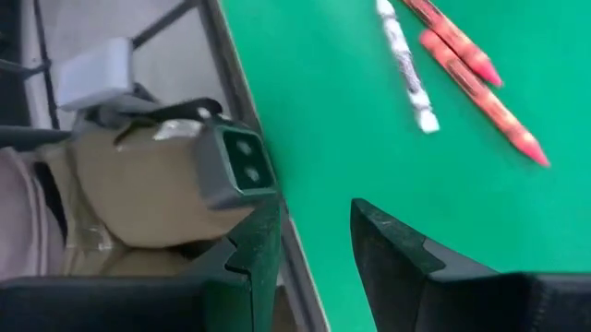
From the camera's viewpoint, the closer of the spot at pixel (420, 80) and the spot at pixel (277, 134) is the spot at pixel (420, 80).
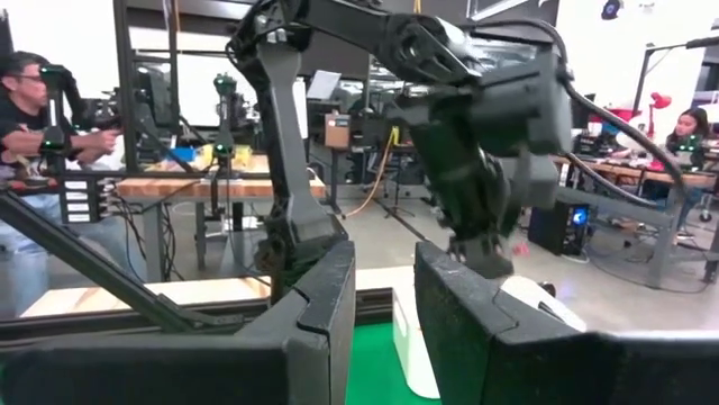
From the camera's viewpoint, the closer of the spot at pixel (278, 117) and the spot at pixel (478, 257) is the spot at pixel (478, 257).
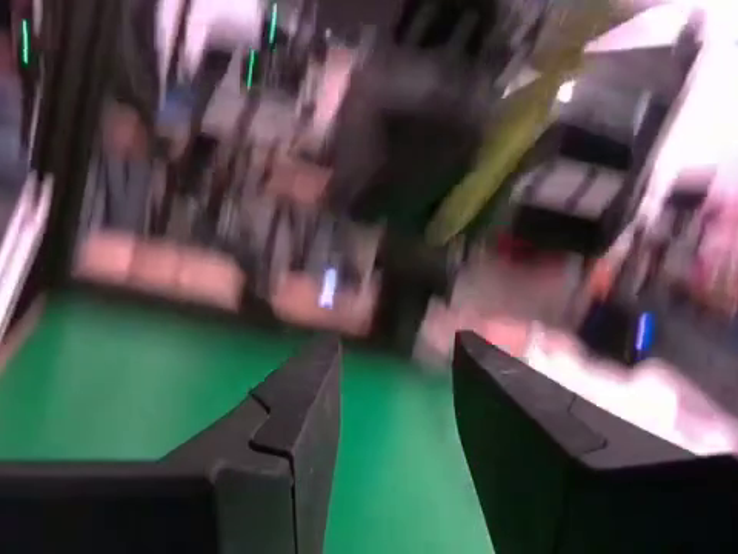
From the camera's viewpoint, the closer of the spot at pixel (71, 171) and the spot at pixel (640, 299) is the spot at pixel (71, 171).
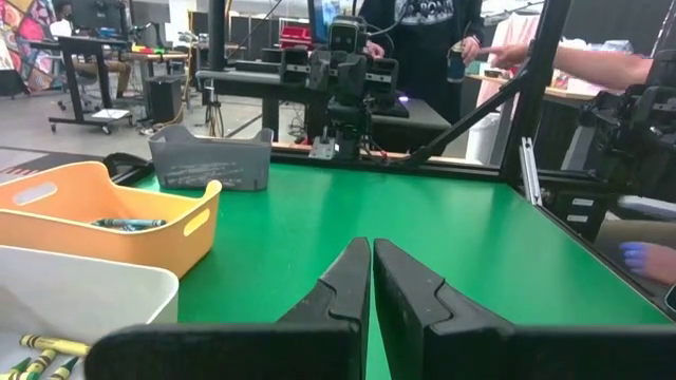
From the camera's viewpoint, the closer of the spot at pixel (115, 53) and the spot at pixel (37, 329) is the spot at pixel (37, 329).
